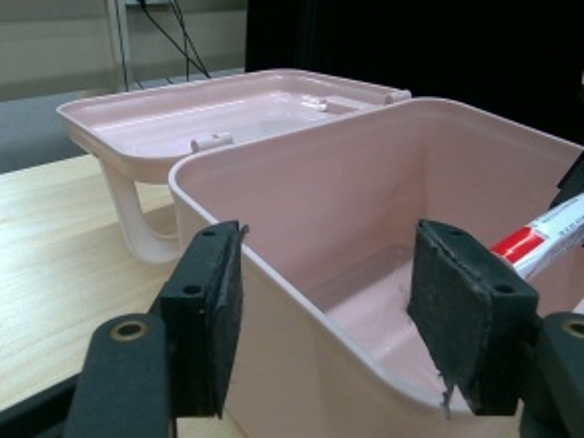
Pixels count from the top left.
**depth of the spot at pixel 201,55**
161.0 cm

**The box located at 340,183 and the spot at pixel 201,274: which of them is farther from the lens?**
the box located at 340,183

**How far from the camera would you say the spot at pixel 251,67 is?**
148.8 cm

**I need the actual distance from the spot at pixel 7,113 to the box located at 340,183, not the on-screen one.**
215.2 cm

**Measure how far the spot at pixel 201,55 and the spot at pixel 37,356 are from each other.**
153.3 cm

